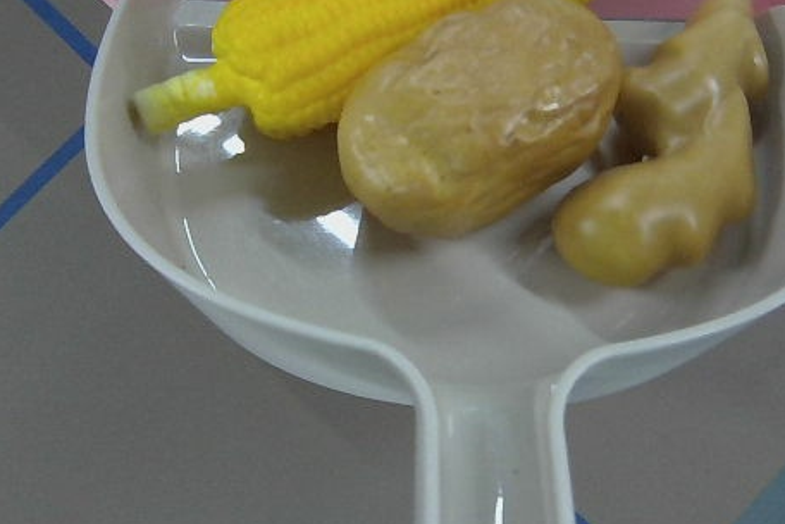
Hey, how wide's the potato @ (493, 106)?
Roughly 55 millimeters
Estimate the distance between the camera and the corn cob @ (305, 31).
Roughly 228 millimeters
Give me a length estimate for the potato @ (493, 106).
Roughly 86 millimeters
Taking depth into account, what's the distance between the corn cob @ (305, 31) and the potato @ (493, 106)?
Roughly 59 millimeters
